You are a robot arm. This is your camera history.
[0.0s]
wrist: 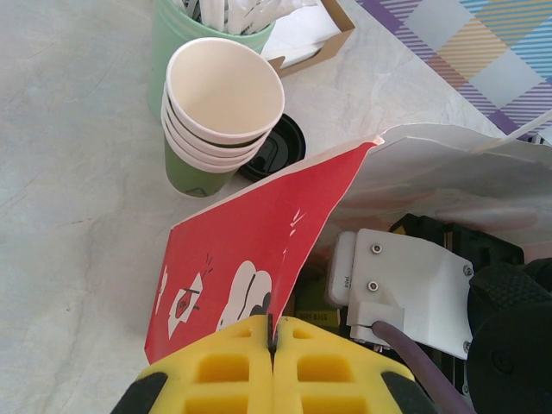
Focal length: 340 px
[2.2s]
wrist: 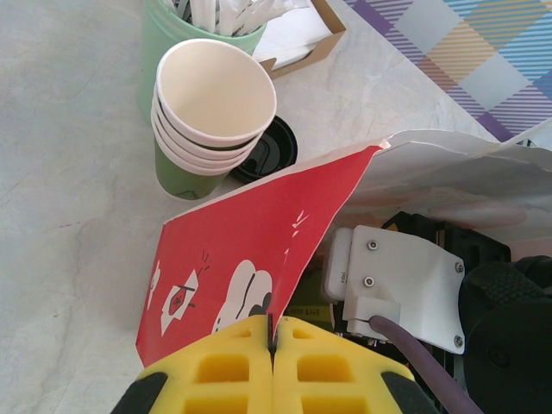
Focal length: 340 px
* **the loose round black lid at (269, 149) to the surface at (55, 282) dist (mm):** 261
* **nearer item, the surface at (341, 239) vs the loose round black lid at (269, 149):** surface at (341, 239)
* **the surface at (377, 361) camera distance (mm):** 67
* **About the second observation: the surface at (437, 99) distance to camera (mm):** 618
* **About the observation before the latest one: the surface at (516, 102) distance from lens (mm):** 659
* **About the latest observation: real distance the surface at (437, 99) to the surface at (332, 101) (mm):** 243
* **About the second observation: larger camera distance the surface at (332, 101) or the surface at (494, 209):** surface at (332, 101)
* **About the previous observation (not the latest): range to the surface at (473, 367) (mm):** 110
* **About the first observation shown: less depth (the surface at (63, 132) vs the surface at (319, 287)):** surface at (319, 287)
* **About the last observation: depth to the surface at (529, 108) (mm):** 652
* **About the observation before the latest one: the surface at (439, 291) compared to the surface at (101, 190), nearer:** surface at (439, 291)
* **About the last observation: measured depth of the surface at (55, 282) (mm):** 299
